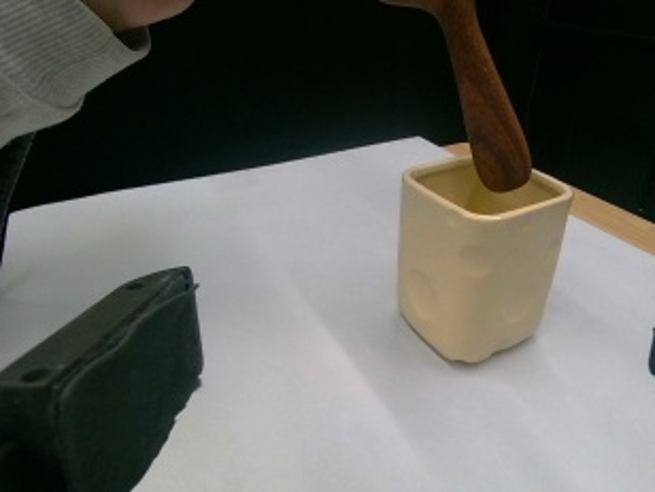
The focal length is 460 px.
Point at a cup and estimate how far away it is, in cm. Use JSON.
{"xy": [479, 239], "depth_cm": 24.2}
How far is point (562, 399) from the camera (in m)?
0.28
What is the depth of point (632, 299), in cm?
36.2
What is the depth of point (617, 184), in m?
1.54
